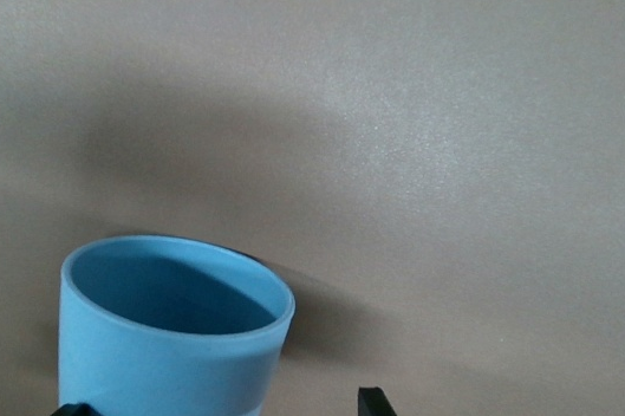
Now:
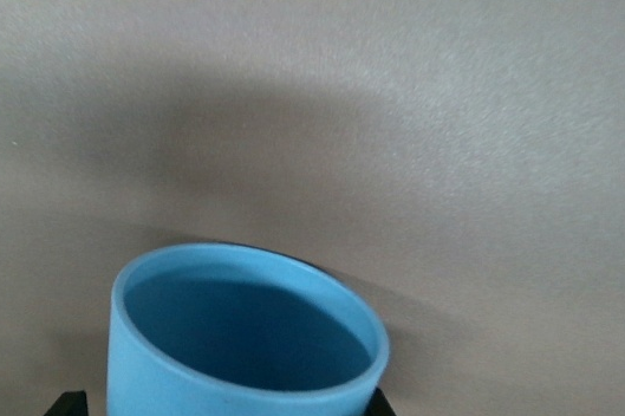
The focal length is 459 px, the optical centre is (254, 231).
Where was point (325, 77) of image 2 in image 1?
[233, 87]
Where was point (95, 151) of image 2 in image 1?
[30, 136]
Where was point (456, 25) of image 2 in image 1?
[342, 54]
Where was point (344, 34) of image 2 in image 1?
[250, 53]
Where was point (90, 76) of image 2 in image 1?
[29, 68]
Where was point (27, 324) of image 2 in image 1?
out of view
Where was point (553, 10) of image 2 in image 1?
[417, 49]
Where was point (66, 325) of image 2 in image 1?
out of view
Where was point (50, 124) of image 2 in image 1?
out of view
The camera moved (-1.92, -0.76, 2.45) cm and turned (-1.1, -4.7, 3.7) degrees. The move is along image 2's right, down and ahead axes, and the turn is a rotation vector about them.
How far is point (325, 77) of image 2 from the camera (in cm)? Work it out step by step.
Same point in image 1: (233, 87)
Lens distortion: small
Corrected for the turn = (233, 87) rotated by (1.1, 4.7, -3.7) degrees = (261, 78)
Shift in x = 261 − 325 = -64 px
Pixels from centre = 261 − 254 = 7 px
Depth = (focal length × move right − pixels from centre × move ahead) / shift = (459 × (-1.92) − 7 × 2.45) / (-64) = (-881.28 − 17.15) / (-64) = -898.43 / (-64) = 14.0 cm
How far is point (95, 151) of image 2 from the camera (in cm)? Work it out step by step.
Same point in image 1: (30, 136)
Lens distortion: small
Corrected for the turn = (30, 136) rotated by (1.1, 4.7, -3.7) degrees = (68, 143)
Shift in x = 68 − 95 = -27 px
Pixels from centre = 68 − 254 = -186 px
Depth = (focal length × move right − pixels from centre × move ahead) / shift = (459 × (-1.92) − (-186) × 2.45) / (-27) = (-881.28 − (-455.7)) / (-27) = -425.58 / (-27) = 15.8 cm
